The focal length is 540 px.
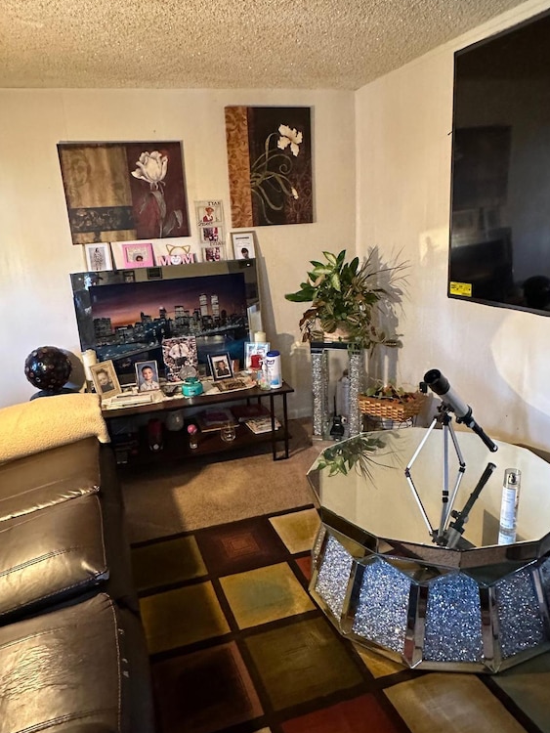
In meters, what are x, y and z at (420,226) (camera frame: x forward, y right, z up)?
(3.09, 0.82, 0.79)

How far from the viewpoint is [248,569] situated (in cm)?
224

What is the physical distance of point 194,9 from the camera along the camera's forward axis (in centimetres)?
210

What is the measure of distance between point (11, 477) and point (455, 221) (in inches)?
93.9

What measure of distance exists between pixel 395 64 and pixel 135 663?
312 centimetres

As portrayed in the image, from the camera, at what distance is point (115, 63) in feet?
8.87

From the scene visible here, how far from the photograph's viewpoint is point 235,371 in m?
3.52

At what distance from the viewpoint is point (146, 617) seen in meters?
1.99

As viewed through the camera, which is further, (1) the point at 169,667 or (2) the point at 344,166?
(2) the point at 344,166

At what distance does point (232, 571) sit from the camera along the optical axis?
2.23m

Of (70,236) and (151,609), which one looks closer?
(151,609)

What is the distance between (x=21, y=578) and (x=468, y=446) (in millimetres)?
1796

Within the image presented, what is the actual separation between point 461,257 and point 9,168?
253 cm

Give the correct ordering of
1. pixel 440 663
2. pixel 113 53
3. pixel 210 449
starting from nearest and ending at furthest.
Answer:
pixel 440 663
pixel 113 53
pixel 210 449

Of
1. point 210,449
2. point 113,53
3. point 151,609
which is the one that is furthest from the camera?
point 210,449

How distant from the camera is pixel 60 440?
8.04 ft

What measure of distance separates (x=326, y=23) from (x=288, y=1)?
0.32 metres

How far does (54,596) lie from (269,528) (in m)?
1.24

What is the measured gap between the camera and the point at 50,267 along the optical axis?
3232 millimetres

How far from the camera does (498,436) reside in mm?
2659

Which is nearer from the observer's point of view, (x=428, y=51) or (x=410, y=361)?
(x=428, y=51)

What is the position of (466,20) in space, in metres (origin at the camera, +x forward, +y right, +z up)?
(2.41, 0.83, 1.50)

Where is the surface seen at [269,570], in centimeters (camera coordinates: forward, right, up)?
(222, -2, -86)
